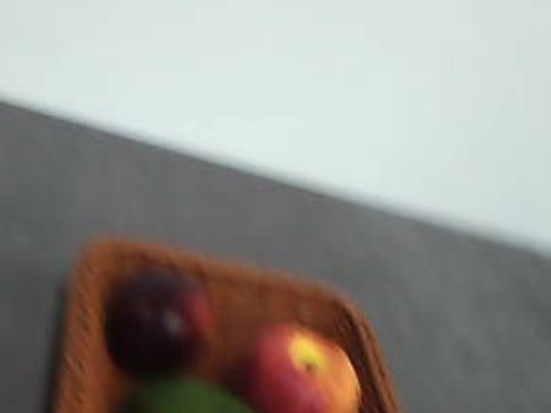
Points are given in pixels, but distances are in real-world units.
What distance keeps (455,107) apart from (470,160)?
2.55 inches

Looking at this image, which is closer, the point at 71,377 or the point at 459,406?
the point at 71,377

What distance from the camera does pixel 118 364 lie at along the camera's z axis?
1.634ft

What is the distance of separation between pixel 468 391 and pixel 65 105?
42.7cm

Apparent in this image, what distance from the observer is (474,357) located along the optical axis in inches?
27.37

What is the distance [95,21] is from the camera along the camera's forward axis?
2.437 ft

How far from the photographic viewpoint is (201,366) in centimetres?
53.3

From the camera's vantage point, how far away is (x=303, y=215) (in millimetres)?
806

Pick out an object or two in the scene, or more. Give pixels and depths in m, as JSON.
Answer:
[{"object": "dark fruit", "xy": [159, 321], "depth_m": 0.483}]

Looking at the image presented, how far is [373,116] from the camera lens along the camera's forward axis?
833 mm

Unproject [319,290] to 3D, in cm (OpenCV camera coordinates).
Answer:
(2.8, 5.5, 55.7)

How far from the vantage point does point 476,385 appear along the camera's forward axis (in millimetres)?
661

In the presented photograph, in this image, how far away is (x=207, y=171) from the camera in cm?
80.8

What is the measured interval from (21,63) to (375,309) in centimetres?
37.1

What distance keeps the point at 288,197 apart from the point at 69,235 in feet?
0.856

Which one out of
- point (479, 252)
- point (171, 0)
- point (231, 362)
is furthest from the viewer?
point (479, 252)

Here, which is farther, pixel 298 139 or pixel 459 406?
pixel 298 139

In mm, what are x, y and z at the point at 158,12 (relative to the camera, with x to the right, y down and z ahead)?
(-101, -167, 747)
